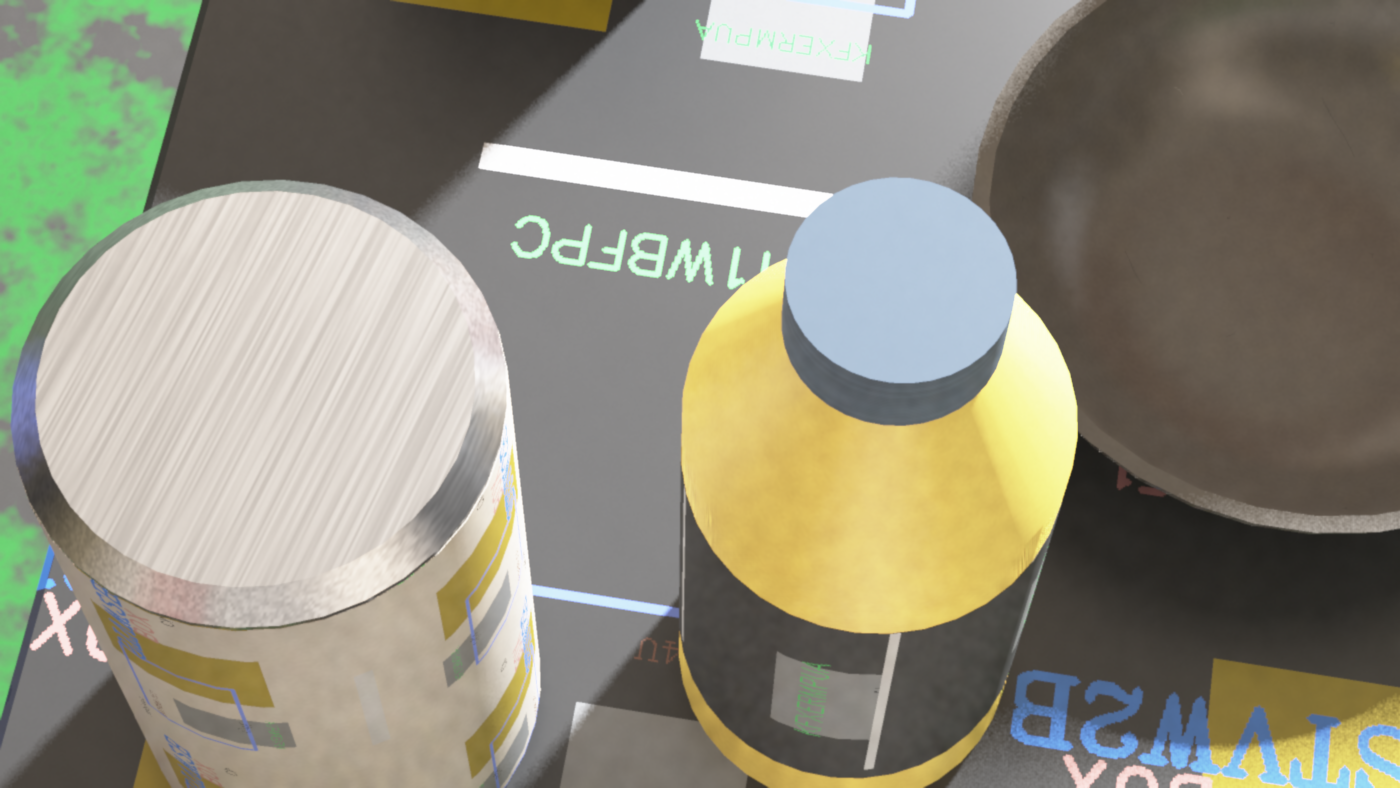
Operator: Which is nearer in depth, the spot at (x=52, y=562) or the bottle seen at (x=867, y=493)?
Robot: the bottle seen at (x=867, y=493)
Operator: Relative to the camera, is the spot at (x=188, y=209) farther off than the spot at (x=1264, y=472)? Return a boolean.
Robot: false
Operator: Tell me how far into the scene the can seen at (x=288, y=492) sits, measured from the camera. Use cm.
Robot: roughly 38.2 cm
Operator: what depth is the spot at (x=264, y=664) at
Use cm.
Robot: roughly 39.1 cm
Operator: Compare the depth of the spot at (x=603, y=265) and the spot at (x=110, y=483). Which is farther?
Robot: the spot at (x=603, y=265)
